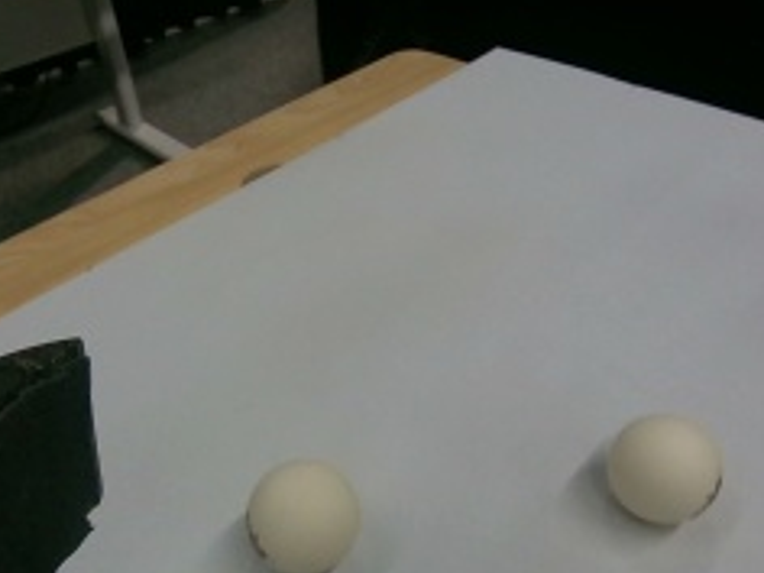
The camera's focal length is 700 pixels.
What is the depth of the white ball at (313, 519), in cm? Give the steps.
True size ≈ 3.7 cm
Edges: (247, 519), (357, 519)
Size in pixels = 357 − 247 = 110 px
Depth = focal length × true size ÷ size in pixels = 700 × 3.7 ÷ 110 = 23.5 cm
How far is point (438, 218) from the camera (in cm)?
41.4
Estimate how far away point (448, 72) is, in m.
0.609
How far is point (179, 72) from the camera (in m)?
2.062
